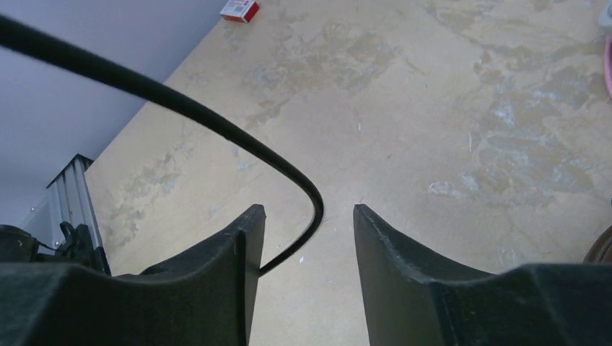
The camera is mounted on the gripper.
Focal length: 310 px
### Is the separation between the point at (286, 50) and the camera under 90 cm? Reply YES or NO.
YES.

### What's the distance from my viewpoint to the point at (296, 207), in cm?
34.6 cm.

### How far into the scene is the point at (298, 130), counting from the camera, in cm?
39.1 cm.

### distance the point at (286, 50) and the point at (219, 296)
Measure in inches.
17.6 in.

